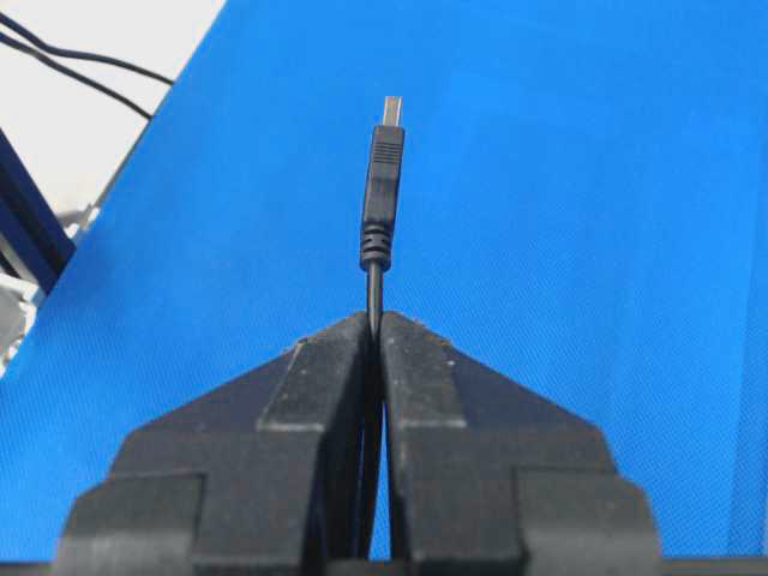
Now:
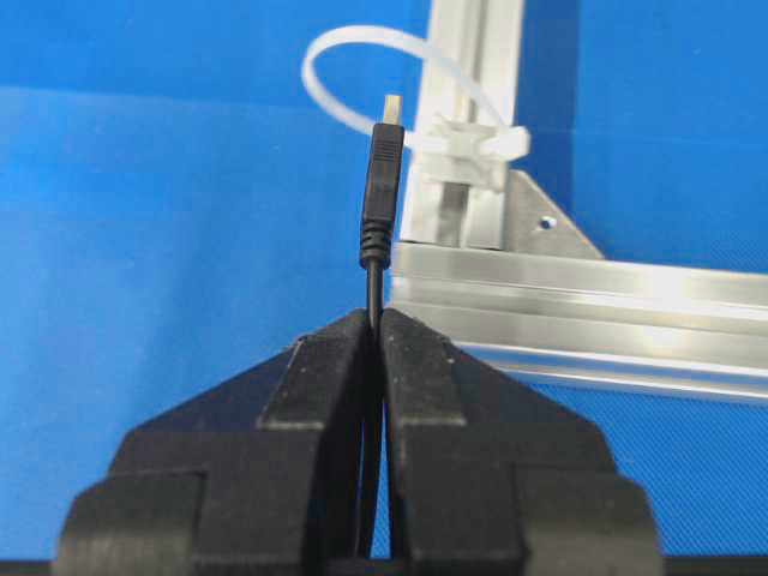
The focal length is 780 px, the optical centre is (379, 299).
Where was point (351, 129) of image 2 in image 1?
out of view
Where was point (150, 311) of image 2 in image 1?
out of view
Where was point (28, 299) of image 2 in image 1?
out of view
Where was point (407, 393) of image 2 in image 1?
on the gripper
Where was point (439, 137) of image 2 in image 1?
out of view
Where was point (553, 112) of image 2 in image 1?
out of view
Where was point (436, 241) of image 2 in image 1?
out of view
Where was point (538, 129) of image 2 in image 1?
out of view
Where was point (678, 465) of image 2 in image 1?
out of view
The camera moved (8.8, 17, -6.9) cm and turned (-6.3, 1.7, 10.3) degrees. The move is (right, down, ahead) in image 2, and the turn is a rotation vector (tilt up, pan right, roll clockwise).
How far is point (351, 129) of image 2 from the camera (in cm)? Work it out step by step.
In image 1: out of view, so can't triangulate
Depth by eye ≈ 27.1 cm
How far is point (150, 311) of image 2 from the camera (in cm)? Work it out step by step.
In image 1: out of view, so can't triangulate
Depth by eye ≈ 24.7 cm
